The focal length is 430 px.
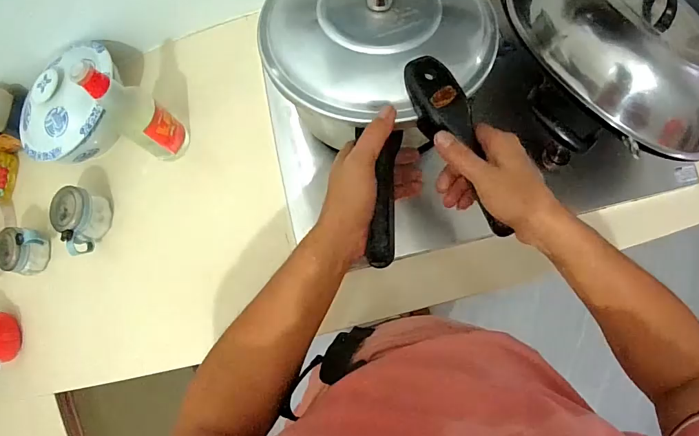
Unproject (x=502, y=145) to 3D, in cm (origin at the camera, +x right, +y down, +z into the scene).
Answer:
(13.8, -6.8, 36.7)

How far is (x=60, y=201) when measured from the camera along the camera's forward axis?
0.587 m

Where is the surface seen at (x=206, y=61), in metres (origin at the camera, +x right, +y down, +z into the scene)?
(-0.265, -0.290, 0.710)

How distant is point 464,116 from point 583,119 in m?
0.183

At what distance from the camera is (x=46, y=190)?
0.695m

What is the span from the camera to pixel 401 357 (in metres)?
0.376

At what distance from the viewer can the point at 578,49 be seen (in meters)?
0.456

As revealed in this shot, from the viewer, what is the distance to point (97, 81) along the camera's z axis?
0.438 m

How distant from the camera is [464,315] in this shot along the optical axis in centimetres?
142.4

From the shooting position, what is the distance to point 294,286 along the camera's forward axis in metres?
0.377

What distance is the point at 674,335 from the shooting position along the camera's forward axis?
28.6 cm

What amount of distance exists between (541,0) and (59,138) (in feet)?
2.427

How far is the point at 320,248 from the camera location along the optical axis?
0.384 meters

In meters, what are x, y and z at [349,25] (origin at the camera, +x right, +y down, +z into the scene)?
(-0.004, -0.206, 0.419)
